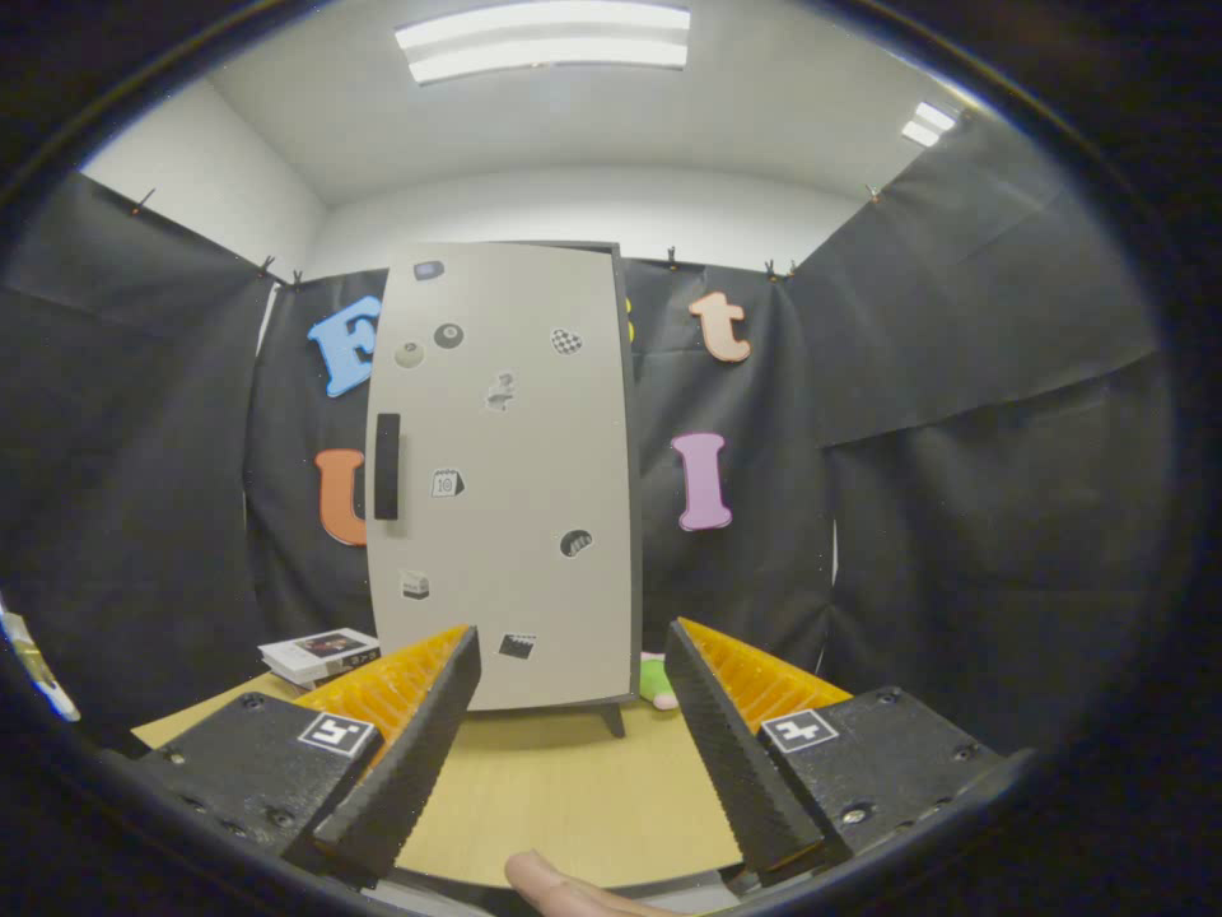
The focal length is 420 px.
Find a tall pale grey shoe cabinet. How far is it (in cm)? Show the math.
Position in the image: (499, 473)
Edge pixels: (363, 491), (630, 485)
Size in the image = √((630 − 363)² + (491 − 485)²) = 267 px
True size ≈ 37.1 cm
Depth = focal length × true size / size in the image = 420 × 37.1 / 267 = 58.4 cm
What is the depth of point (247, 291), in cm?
96.8
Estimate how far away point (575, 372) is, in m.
0.587
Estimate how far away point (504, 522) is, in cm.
56.4
